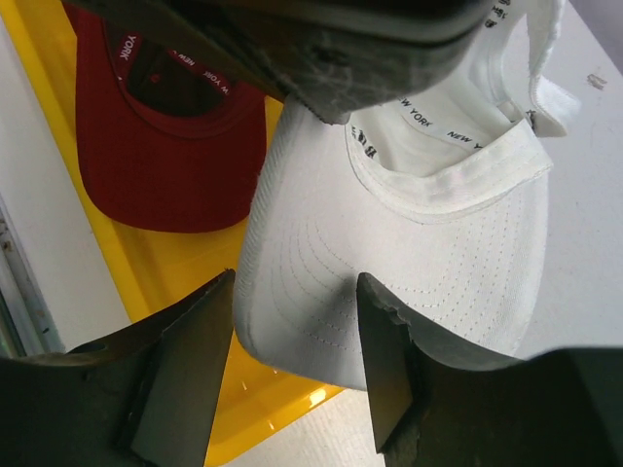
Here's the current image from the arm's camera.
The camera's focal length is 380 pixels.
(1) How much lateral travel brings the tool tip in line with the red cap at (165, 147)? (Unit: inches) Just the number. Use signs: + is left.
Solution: 3.9
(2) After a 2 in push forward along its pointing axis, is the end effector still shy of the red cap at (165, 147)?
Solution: yes
